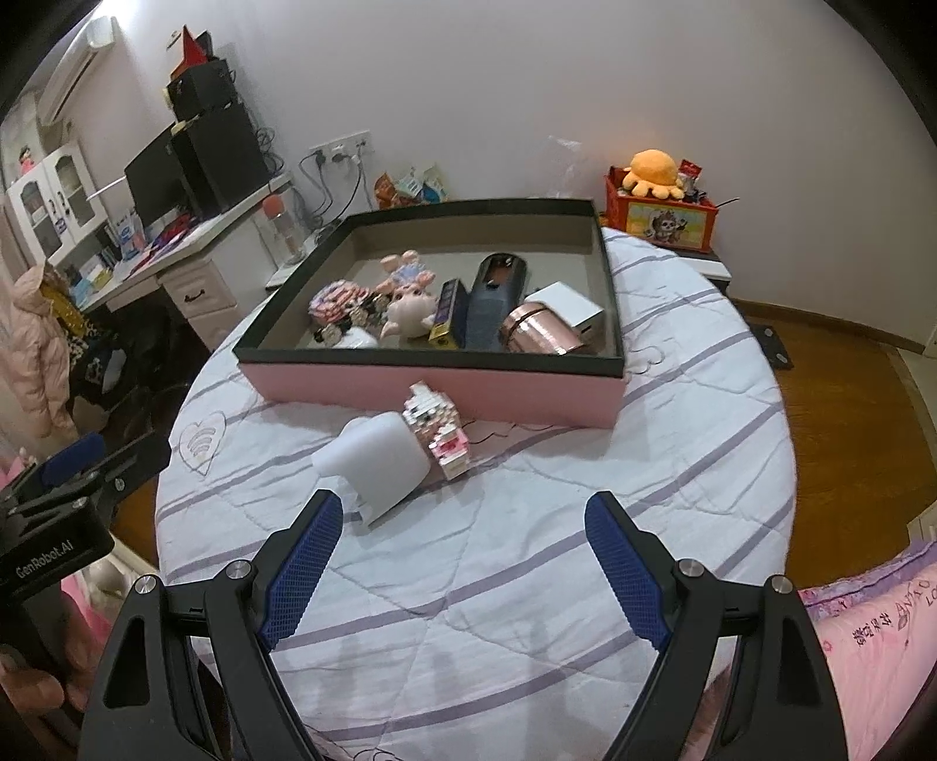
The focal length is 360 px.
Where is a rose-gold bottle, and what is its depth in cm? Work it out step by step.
Position in the image: (532, 328)
Opposite edges: (501, 325), (574, 329)
Size in pixels = √((574 - 501)² + (329 - 325)²) = 73 px
Physical size ≈ 4.7 cm
Depth = focal length · physical size / size in pixels = 360 · 4.7 / 73 = 23.2 cm
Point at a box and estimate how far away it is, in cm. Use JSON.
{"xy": [557, 236], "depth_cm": 34.3}
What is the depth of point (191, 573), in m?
0.18
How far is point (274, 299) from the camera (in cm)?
28.4
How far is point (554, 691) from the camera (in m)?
0.12
